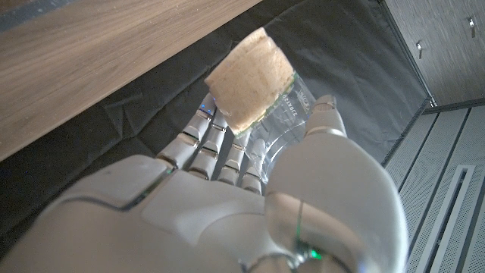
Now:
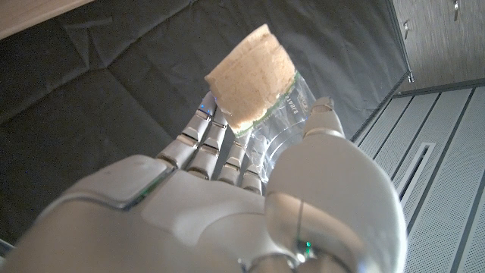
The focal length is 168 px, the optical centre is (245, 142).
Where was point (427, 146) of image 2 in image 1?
[465, 170]
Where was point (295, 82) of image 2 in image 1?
moved
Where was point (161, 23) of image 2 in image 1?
[183, 90]
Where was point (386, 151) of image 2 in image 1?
[415, 176]
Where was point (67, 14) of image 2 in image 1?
[107, 97]
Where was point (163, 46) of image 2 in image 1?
[185, 110]
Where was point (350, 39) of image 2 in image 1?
[361, 74]
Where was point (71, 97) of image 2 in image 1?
[106, 165]
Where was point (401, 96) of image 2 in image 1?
[425, 114]
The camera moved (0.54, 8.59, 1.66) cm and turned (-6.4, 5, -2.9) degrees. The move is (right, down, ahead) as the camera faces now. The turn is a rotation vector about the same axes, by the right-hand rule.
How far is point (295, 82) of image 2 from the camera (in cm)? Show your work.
Match in image 1: it moved, so can't triangulate
Depth by eye ~ 11.1 cm
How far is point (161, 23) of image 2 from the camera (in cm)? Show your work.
Match in image 1: (183, 90)
Lens distortion: small, but non-square pixels can throw off triangulation
Depth by eye ~ 45.0 cm
